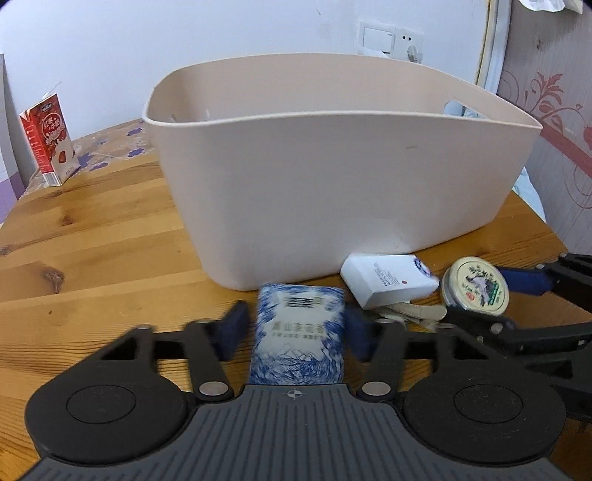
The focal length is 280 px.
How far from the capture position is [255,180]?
0.347 feet

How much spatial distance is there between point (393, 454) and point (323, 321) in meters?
0.093

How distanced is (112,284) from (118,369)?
15.1cm

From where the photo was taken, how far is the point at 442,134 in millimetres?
108

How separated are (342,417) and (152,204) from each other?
260 mm

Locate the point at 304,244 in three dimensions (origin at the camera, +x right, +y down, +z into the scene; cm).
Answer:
(0.5, 0.1, 14.6)

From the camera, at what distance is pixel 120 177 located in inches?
11.34

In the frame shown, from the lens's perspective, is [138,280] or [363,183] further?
[138,280]

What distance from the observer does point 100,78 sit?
0.368 metres

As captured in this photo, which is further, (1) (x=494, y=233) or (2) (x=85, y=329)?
(1) (x=494, y=233)

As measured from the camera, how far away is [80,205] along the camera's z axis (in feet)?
0.820

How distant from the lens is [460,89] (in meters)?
0.235

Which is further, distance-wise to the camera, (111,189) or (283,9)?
(283,9)

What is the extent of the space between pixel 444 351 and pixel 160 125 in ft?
0.409

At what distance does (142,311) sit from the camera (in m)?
0.164

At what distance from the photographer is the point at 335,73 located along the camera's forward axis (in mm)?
262

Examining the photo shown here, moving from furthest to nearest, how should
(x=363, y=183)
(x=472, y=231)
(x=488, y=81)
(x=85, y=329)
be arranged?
(x=488, y=81)
(x=472, y=231)
(x=85, y=329)
(x=363, y=183)

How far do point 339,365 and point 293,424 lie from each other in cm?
7.5

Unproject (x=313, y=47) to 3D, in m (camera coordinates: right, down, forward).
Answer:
(0.035, -0.394, 0.453)

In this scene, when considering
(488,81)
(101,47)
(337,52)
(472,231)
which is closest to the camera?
(472,231)

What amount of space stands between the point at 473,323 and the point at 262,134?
0.144 m

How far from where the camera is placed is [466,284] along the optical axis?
157 mm

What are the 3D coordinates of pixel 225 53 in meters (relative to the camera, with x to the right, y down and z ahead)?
(-0.135, -0.361, 0.423)
